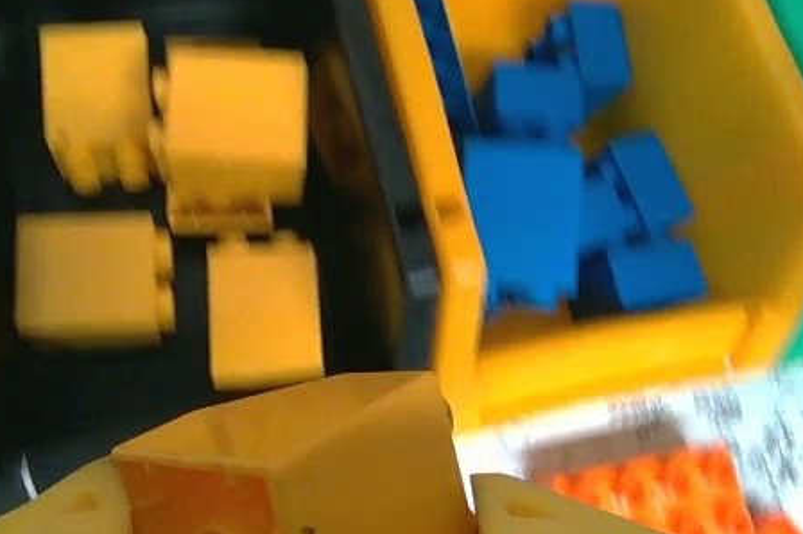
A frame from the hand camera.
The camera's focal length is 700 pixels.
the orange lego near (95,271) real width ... 0.043 m
